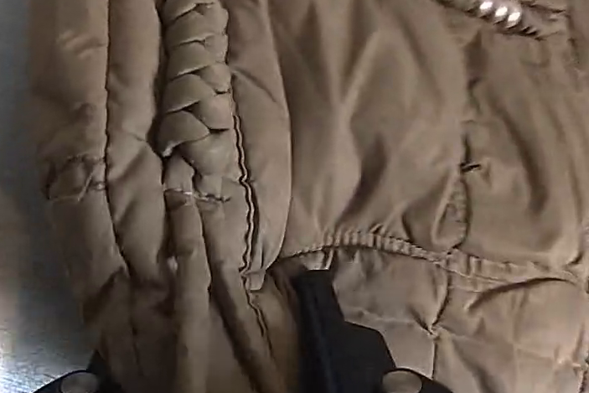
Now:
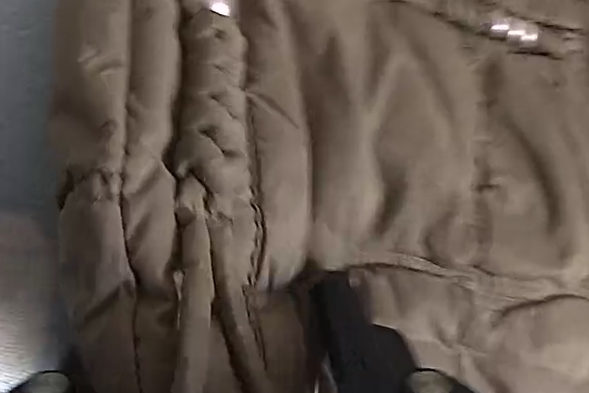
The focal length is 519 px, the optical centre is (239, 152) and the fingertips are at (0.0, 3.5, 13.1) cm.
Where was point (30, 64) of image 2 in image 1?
[3, 34]
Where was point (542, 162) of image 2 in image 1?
[527, 143]
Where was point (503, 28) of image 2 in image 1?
[489, 6]
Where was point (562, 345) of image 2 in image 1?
[544, 329]
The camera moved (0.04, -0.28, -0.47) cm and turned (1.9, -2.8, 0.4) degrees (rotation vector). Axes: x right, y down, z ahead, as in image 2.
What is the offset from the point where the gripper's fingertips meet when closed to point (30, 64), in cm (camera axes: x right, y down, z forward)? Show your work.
Match in image 1: (3, 34)
Lens distortion: too large to triangulate
Depth ≈ 13.6 cm
Right of the camera ≈ -5.9 cm
Down from the camera ≈ -2.5 cm
From the fingertips = (right, down, depth) - fingertips = (-5.9, -2.5, 13.6) - (0.0, 3.5, 13.1) = (-5.9, -6.0, 0.5) cm
Is that point where the fingertips would close? no
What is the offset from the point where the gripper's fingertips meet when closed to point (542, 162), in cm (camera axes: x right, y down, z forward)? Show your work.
Match in image 1: (527, 143)
Lens distortion: too large to triangulate
Depth ≈ 15.4 cm
Right of the camera ≈ 10.2 cm
Down from the camera ≈ 0.3 cm
From the fingertips = (right, down, depth) - fingertips = (10.2, 0.3, 15.4) - (0.0, 3.5, 13.1) = (10.2, -3.2, 2.3) cm
Is that point where the fingertips would close? no
